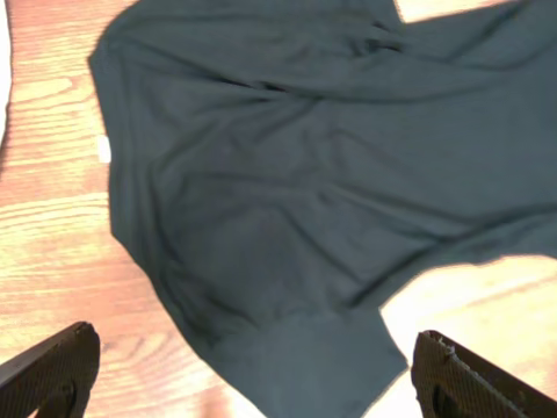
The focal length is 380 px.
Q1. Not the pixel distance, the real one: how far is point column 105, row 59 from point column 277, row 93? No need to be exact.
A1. 18 cm

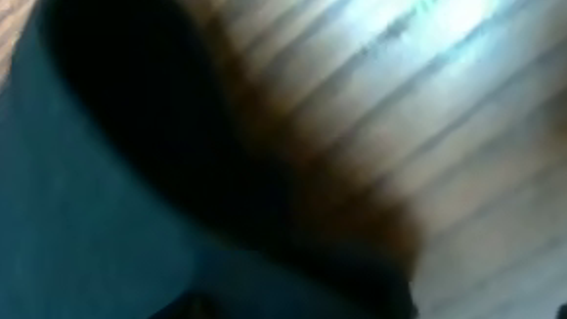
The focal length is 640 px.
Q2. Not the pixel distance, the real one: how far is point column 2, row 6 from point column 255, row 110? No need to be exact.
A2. 7 cm

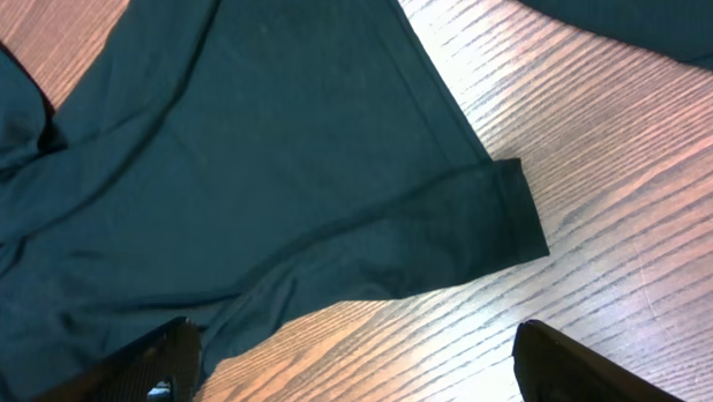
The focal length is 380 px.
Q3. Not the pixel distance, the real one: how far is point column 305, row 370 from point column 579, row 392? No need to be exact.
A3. 28 cm

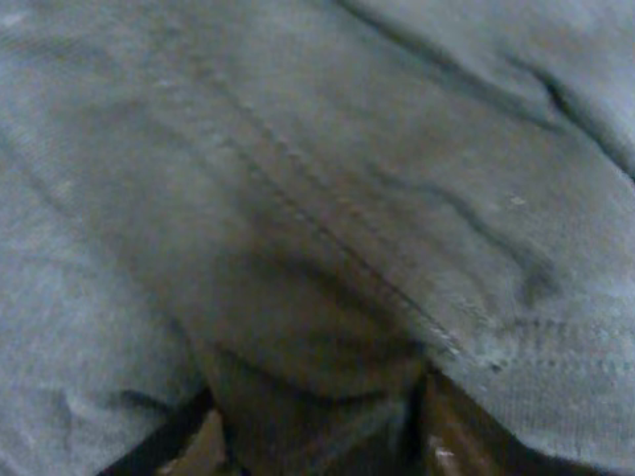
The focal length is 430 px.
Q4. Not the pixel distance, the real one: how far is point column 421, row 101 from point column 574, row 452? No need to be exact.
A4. 8 cm

